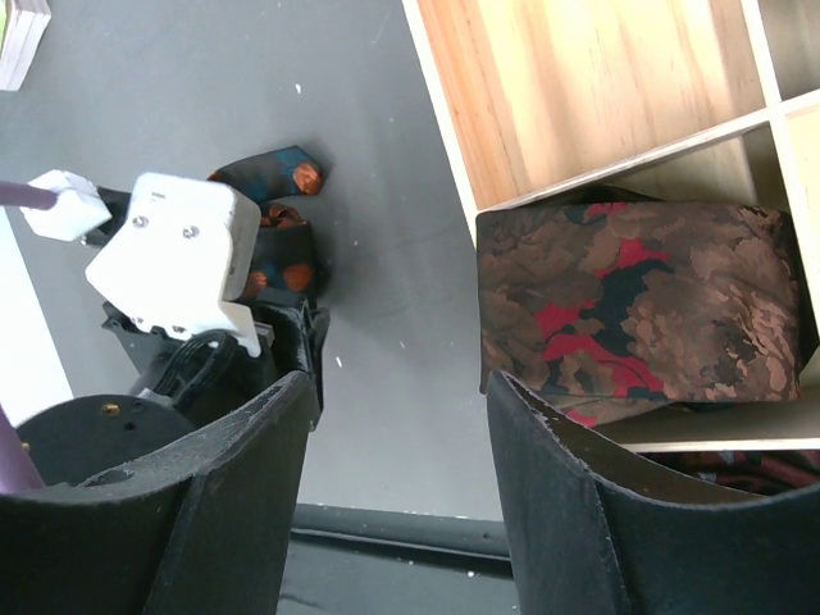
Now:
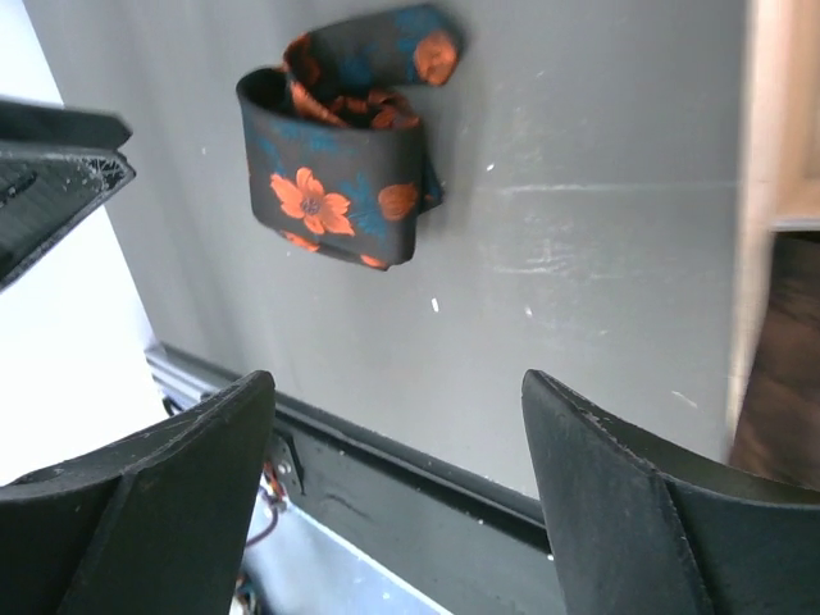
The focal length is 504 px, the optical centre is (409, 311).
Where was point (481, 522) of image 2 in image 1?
[411, 563]
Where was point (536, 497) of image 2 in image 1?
[446, 516]
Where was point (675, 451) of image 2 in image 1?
on the gripper
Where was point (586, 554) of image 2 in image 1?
on the gripper
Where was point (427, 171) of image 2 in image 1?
[315, 256]
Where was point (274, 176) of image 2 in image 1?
hidden
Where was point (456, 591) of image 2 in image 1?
out of view
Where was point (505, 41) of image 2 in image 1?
[348, 160]
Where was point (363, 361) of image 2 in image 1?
hidden
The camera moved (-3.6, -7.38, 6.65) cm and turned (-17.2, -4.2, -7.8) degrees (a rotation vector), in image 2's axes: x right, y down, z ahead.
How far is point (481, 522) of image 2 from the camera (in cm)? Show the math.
Same point in image 1: (411, 563)
Lens distortion: small
Without the rotation = (411, 563) rotated by (17.2, 4.2, 7.8) degrees = (425, 395)
Parallax in y = 395 - 522 = -127 px
Pixels from centre = 395 - 311 = 84 px
Depth = (focal length * move down - pixels from centre * move ahead) / parallax = (504 * (-7.38) - 84 * 6.65) / (-127) = (-3719.52 - 558.6) / (-127) = -4278.12 / (-127) = 33.7 cm
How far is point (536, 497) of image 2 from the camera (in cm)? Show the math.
Same point in image 1: (446, 516)
Lens distortion: small
Without the rotation = (446, 516) rotated by (17.2, 4.2, 7.8) degrees = (463, 361)
Parallax in y = 361 - 497 = -136 px
Pixels from centre = 361 - 311 = 50 px
Depth = (focal length * move down - pixels from centre * move ahead) / parallax = (504 * (-7.38) - 50 * 6.65) / (-136) = (-3719.52 - 332.5) / (-136) = -4052.02 / (-136) = 29.8 cm
